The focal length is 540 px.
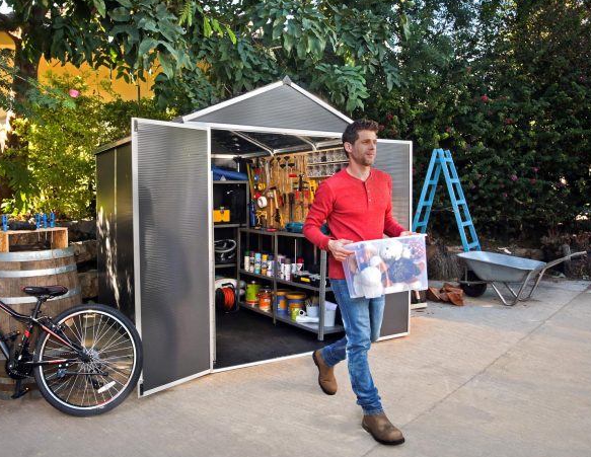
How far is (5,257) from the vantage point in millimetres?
3828

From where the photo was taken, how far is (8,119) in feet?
23.8

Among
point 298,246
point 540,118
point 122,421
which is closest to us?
point 122,421

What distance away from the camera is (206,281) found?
443 centimetres

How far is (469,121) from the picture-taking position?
975 cm

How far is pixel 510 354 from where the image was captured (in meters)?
5.07

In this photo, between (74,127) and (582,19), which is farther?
(582,19)

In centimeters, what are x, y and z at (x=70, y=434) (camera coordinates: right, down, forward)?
(-142, 130, 343)

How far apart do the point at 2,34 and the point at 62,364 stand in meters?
7.56

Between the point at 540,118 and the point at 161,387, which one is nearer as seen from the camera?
the point at 161,387

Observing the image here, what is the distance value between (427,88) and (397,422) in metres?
7.57

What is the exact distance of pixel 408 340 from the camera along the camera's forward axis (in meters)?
5.54

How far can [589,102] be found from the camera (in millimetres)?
9588

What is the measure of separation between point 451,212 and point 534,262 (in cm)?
305

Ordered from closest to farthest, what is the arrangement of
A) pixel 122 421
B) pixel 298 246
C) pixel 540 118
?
1. pixel 122 421
2. pixel 298 246
3. pixel 540 118

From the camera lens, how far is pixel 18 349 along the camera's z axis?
3734 mm

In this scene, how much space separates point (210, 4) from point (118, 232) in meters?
4.08

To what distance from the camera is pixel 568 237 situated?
30.0 ft

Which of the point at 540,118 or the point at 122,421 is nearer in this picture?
the point at 122,421

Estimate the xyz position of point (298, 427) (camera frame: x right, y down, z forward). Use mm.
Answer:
(20, 1289, 3524)

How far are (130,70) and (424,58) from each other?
17.7 ft

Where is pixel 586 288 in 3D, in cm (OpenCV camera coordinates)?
(443, 91, 824)

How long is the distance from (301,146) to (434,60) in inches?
146
